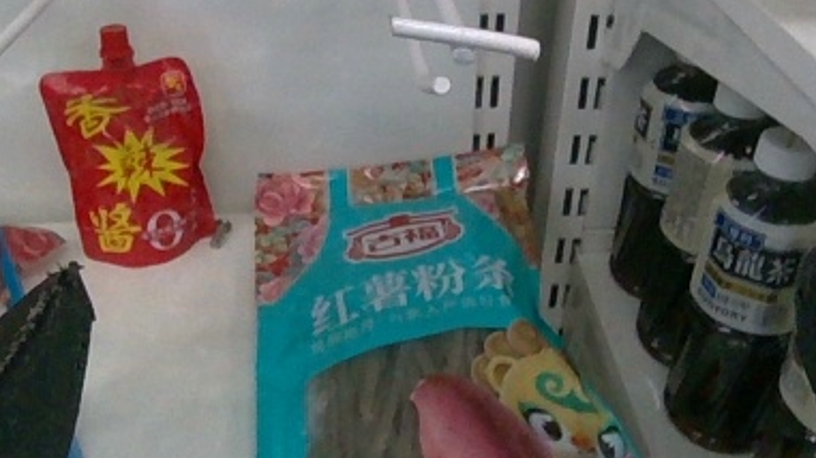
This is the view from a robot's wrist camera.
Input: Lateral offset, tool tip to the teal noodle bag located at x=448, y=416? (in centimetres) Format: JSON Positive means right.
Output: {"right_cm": 3.6}
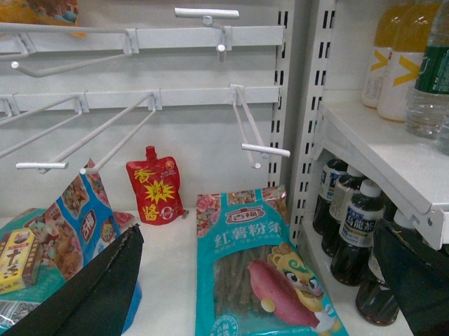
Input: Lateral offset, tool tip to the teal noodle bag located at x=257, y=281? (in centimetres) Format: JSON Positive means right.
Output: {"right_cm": 3.1}
